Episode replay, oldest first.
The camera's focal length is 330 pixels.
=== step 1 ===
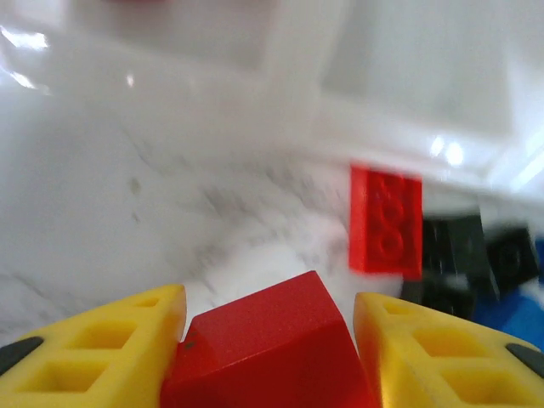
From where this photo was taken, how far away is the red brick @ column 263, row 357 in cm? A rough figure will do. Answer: 7 centimeters
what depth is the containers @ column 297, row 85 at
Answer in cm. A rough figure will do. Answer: 18 centimeters
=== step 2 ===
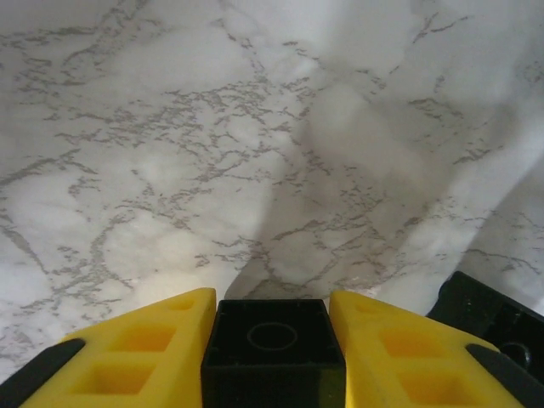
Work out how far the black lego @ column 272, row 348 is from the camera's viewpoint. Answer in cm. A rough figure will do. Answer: 8 centimeters
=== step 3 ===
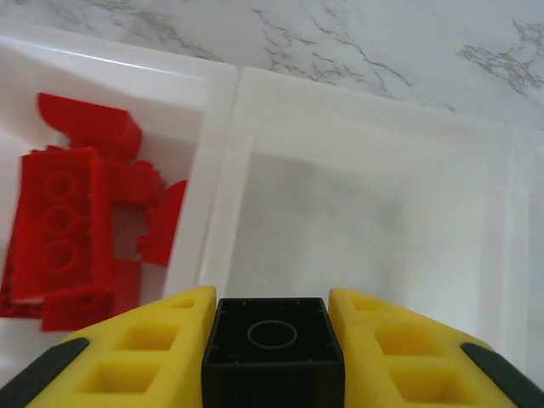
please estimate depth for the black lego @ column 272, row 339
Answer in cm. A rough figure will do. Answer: 8 centimeters
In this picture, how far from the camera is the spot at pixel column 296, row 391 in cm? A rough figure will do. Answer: 7 centimeters
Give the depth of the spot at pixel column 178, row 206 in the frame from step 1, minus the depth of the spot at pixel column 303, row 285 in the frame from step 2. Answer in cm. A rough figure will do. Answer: 7 centimeters
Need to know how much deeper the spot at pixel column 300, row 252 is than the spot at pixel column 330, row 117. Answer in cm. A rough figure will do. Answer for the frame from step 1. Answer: 4 centimeters
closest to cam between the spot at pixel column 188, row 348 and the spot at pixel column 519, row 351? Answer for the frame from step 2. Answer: the spot at pixel column 188, row 348
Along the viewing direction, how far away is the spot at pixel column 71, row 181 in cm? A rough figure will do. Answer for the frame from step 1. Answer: 16 centimeters
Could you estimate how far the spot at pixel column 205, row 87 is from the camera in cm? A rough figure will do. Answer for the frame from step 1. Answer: 17 centimeters
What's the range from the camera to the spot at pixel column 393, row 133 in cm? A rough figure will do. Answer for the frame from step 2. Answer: 10 centimeters
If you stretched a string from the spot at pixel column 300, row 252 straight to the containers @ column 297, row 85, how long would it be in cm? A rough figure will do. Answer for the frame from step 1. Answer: 9 centimeters
